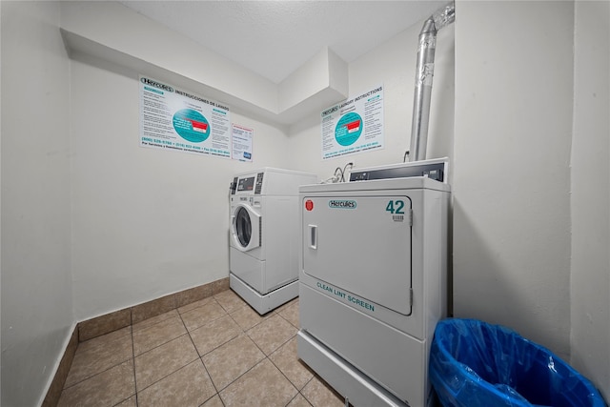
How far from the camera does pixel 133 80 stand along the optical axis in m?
1.51

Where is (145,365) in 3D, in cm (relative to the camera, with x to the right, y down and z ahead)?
(-96, 97, 111)

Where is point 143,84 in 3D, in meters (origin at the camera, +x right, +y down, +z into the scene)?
(-1.35, -1.00, 1.55)

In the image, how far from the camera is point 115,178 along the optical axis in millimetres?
1436

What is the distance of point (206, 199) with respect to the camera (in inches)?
74.0

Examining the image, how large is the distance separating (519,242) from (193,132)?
2418 millimetres

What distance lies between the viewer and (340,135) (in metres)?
1.98

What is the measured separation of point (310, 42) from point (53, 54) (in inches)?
67.7

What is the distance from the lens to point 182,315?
1.58 meters

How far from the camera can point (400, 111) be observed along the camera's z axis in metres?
1.56

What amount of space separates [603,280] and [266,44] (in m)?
2.39

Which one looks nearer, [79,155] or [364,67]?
[79,155]

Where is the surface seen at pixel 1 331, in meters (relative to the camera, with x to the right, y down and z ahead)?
(-0.94, 0.39, 0.57)

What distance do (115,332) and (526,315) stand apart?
8.27 ft

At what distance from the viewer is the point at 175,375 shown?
1.05 m

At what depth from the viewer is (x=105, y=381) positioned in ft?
3.30

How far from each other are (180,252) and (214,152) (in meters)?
1.03

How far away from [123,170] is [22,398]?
4.35ft

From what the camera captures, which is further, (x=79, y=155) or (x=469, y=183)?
(x=79, y=155)

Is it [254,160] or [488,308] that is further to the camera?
[254,160]

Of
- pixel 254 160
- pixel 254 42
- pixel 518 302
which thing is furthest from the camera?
pixel 254 160

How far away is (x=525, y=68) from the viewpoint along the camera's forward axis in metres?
0.82

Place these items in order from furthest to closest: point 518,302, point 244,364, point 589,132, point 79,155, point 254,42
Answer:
point 254,42
point 79,155
point 244,364
point 518,302
point 589,132
